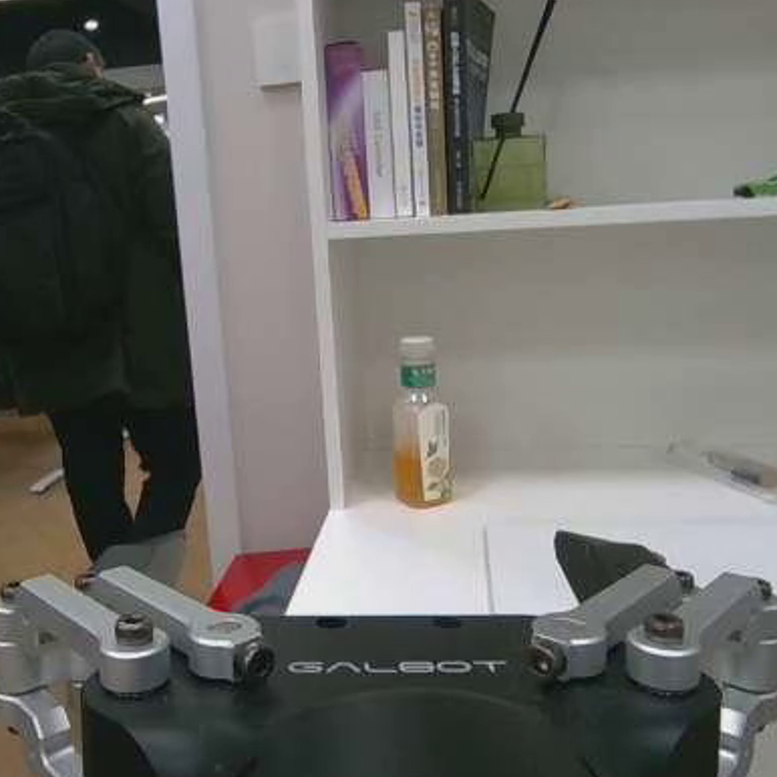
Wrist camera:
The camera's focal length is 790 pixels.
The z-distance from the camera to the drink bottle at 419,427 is 92.7 cm.
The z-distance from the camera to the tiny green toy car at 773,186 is 86.3 cm.
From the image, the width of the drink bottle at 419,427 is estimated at 6.7 cm.
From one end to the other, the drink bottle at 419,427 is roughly 20.2 cm.
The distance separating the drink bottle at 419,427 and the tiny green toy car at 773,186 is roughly 47.3 cm.
